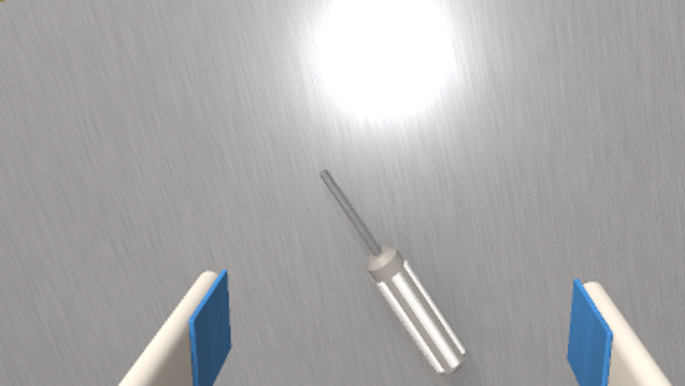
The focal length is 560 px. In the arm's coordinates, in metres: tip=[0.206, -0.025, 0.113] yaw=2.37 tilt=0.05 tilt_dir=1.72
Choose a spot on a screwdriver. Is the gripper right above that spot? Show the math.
Screwdriver: at (406, 294)
Where the gripper would land: (389, 152)
Error right in the image ≈ 0.008 m
Error up in the image ≈ -0.061 m
Image right, in the arm's axes = (cos(yaw), sin(yaw)) = (cos(2.37), sin(2.37)) = (-0.717, 0.697)
Image up, in the arm's axes = (-sin(yaw), cos(yaw)) = (-0.697, -0.717)
Move = error right · image right + error up · image up = 0.008 · (-0.717, 0.697) + (-0.061) · (-0.697, -0.717) = (0.037, 0.049) m
New position = tip + move = (0.206, -0.025) + (0.037, 0.049) = (0.243, 0.024) m
Distance to move = √(0.037² + 0.049²) = 0.061 m
Lined up (within 0.02 m)? 0.061 ≥ 0.02, so no
